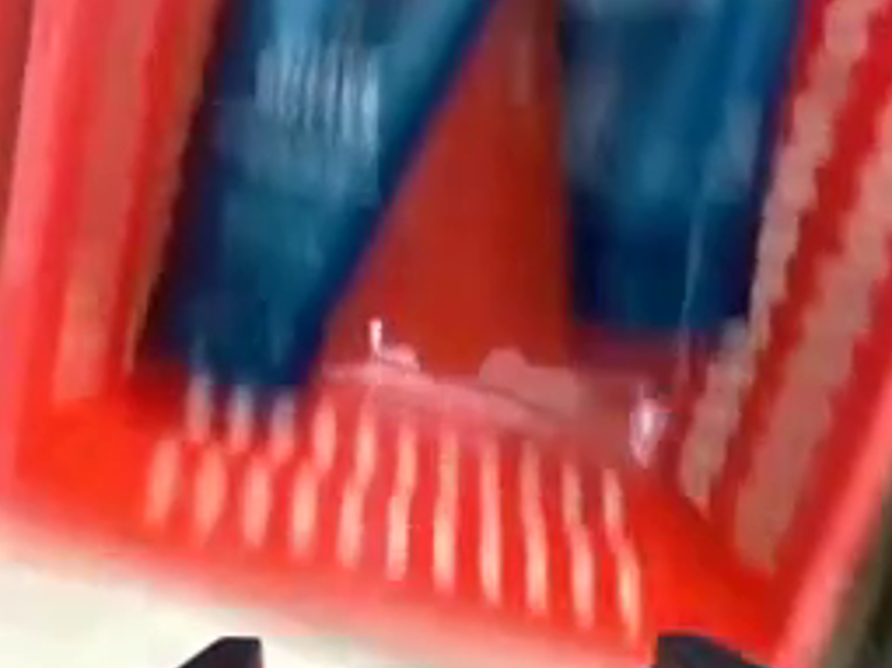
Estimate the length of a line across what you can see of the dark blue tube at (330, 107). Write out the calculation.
Actual span ≈ 3.3 cm
Edges: (218, 52), (416, 149)
Span in pixels = sqrt((416 - 218)^2 + (149 - 52)^2) = 220 px
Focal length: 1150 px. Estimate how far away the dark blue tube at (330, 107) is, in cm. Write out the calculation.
Depth = focal length * actual span / span in pixels = 1150 * 3.3 / 220 = 17.2 cm
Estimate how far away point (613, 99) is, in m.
0.173
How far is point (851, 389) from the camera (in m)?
0.148
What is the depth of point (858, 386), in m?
0.147
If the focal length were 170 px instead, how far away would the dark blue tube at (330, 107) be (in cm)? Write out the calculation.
Depth = focal length * actual span / span in pixels = 170 * 3.3 / 220 = 2.5 cm
